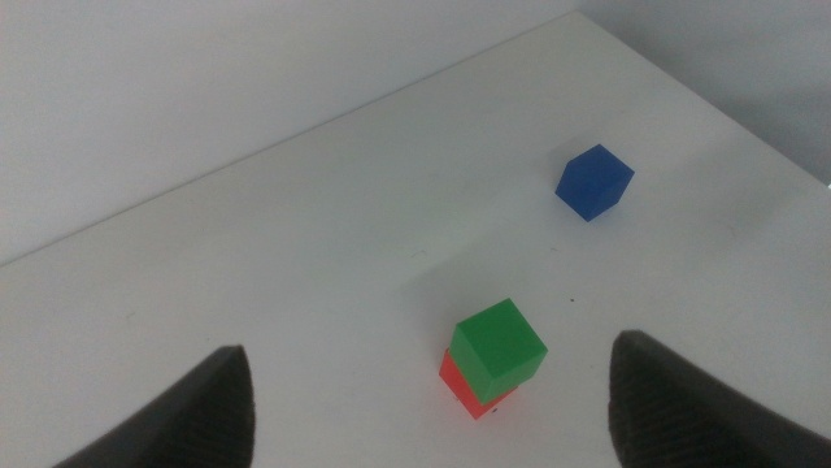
Scanning the photo from top to bottom, do you reach the green cube at (497, 349) after the blue cube at (595, 180)? -> yes
Suppose the photo is turned upside down. Does the green cube at (497, 349) end up nearer the bottom than the blue cube at (595, 180)? -> no
If you guide a person sharing the camera's view toward the blue cube at (595, 180) by clock directions, with 12 straight ahead, is it closer to 3 o'clock or 9 o'clock? -> 3 o'clock
